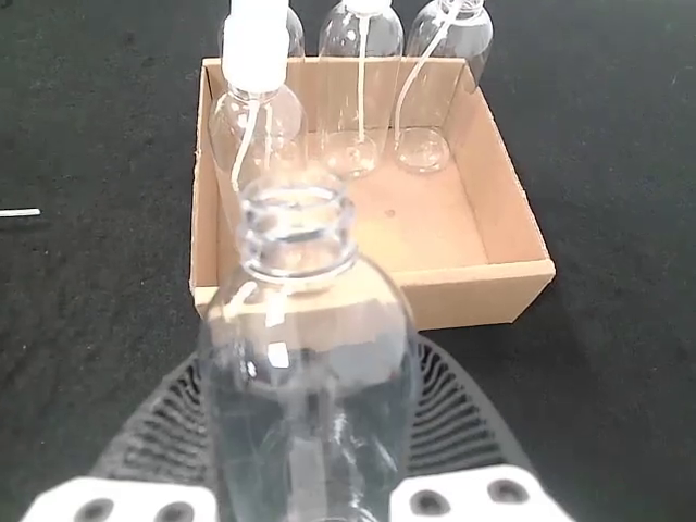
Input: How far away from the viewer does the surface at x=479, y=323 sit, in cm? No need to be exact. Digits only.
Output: 24
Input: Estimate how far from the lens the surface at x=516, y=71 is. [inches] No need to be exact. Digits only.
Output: 14
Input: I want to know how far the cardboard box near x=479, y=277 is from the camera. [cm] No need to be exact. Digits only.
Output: 20
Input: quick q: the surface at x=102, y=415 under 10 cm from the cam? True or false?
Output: false
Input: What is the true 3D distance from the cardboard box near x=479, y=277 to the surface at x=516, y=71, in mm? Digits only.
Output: 208
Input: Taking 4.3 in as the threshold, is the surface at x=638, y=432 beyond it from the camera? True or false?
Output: true
